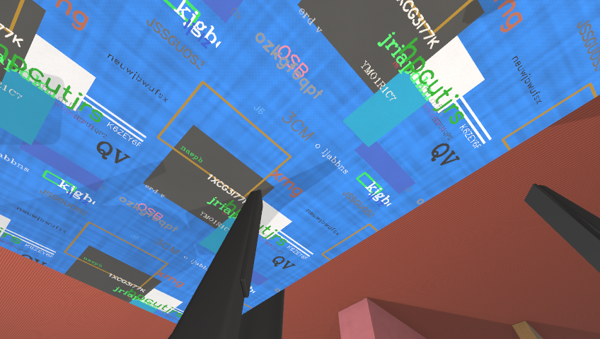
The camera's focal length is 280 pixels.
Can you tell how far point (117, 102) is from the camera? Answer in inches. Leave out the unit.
6.6

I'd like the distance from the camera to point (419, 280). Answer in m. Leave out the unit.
1.361

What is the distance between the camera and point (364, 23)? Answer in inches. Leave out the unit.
5.7

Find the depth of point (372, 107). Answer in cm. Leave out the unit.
16.9

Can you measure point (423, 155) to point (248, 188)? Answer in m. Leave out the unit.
0.122

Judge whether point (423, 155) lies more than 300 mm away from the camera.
Nope.

